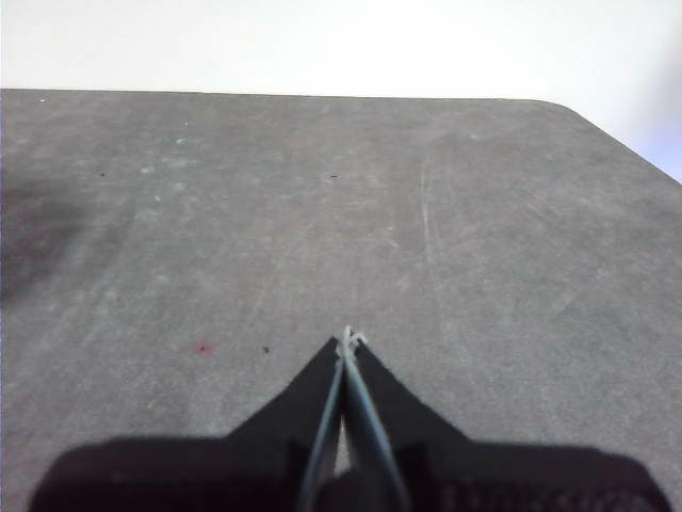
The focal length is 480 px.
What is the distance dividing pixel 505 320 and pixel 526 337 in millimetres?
18

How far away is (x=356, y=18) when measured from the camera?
65.9cm

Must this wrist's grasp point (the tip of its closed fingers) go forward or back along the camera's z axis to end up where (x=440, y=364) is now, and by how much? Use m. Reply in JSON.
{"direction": "forward", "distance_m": 0.153}

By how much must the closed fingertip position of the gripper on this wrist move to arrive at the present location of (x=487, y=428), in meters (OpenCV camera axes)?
(0.072, 0.065, 0.118)

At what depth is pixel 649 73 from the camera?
2.408 feet

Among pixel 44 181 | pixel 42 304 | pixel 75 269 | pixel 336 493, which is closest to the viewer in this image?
pixel 336 493

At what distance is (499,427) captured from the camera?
25.3 centimetres

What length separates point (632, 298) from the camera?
1.154 feet

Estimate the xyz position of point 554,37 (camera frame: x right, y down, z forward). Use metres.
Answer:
(0.295, -0.312, 0.694)

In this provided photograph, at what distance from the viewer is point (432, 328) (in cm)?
31.3

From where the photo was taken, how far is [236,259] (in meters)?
0.364

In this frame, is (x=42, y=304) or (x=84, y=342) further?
(x=42, y=304)

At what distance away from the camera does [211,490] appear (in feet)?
0.172

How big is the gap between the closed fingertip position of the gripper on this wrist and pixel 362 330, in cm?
17.5

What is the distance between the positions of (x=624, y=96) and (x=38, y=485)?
33.84 inches

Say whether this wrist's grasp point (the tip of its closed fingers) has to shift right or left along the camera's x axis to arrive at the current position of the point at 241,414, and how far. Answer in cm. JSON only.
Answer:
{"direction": "left", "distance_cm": 5.6}

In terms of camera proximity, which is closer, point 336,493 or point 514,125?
point 336,493

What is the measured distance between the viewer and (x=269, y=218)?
16.54 inches

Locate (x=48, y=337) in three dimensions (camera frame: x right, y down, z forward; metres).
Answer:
(-0.179, 0.050, 0.288)

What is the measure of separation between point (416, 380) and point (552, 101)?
2.080ft

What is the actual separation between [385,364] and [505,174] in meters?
0.321

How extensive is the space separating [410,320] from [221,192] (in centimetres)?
23.5

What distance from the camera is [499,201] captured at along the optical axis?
0.469 metres

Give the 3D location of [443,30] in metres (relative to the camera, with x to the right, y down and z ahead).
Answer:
(0.132, -0.315, 0.678)

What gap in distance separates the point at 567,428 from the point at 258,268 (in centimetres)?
22.4

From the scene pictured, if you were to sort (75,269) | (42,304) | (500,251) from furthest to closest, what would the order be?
(500,251), (75,269), (42,304)
